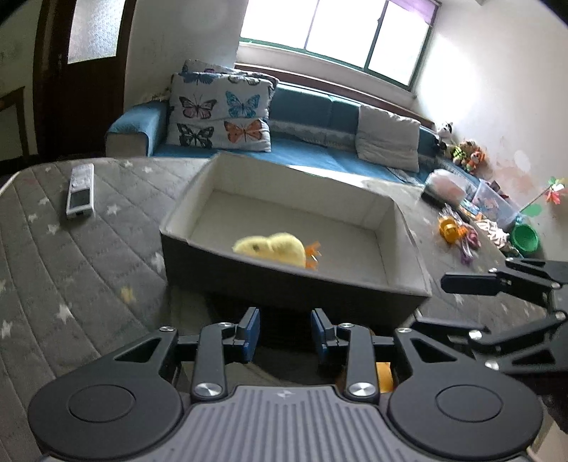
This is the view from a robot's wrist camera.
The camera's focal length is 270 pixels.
Of pixel [358, 36] and pixel [374, 345], is the latter farther from the camera? (yes/no) no
Does this frame include the box? (yes/no) yes
